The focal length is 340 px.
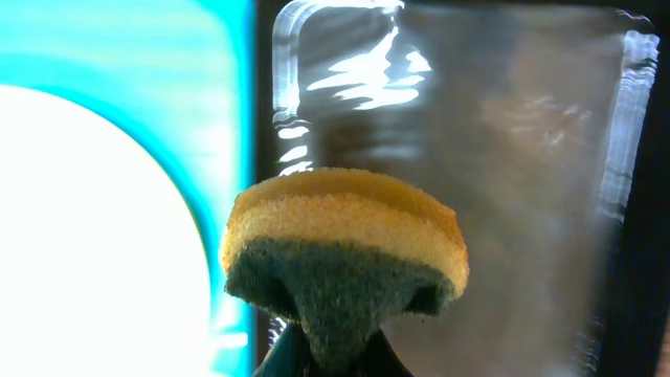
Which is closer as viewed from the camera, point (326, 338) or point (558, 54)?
point (326, 338)

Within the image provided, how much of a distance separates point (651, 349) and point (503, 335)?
0.202 ft

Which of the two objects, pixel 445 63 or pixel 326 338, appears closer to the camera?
pixel 326 338

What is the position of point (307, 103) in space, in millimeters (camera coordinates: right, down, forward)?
(-12, -41, 164)

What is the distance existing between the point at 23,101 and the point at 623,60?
289 mm

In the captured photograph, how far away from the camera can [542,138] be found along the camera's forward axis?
16.7 cm

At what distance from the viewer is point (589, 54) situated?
16.0 centimetres

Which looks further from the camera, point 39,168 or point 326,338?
point 39,168

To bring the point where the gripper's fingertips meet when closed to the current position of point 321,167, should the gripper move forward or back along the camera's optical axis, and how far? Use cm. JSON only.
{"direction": "forward", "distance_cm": 7.5}

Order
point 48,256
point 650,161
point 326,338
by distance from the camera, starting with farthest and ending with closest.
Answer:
point 48,256 → point 650,161 → point 326,338

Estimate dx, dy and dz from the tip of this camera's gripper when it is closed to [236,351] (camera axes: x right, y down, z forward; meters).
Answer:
(-0.053, 0.056, 0.091)

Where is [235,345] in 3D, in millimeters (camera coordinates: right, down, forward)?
(-53, 87, 186)

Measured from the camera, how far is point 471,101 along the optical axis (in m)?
0.164

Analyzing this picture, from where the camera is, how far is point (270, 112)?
0.541ft

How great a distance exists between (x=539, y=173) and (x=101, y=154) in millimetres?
222

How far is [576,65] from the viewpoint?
161 mm

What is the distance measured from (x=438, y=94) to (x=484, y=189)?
5.3 cm

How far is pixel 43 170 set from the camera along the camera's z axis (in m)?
0.171

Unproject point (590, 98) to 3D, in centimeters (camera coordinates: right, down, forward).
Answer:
(12.6, -4.3, 16.4)

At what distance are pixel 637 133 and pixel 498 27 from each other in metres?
0.084

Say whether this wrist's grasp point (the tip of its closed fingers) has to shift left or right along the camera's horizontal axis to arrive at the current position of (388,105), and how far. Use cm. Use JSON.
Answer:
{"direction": "right", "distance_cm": 2.8}

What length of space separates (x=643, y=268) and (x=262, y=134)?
0.191 meters

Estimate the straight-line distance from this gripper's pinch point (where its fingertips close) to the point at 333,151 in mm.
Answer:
91

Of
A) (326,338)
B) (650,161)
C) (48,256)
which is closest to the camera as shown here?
(326,338)

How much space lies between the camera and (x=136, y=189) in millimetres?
172

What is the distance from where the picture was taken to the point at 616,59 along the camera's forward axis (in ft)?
0.524

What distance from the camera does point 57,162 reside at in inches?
6.69
